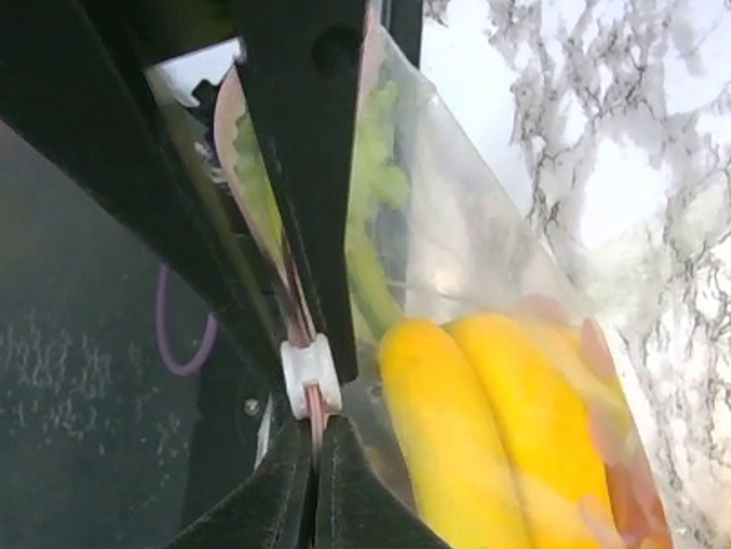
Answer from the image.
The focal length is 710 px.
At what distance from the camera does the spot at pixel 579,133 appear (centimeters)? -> 49.8 cm
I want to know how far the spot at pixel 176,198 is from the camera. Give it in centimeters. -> 11.7 cm
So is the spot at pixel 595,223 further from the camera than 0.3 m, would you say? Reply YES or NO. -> YES
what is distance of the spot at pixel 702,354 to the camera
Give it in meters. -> 0.423 m
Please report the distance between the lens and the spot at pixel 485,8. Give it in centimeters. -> 56.0 cm
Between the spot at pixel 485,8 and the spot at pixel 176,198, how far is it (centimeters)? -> 49.7 cm
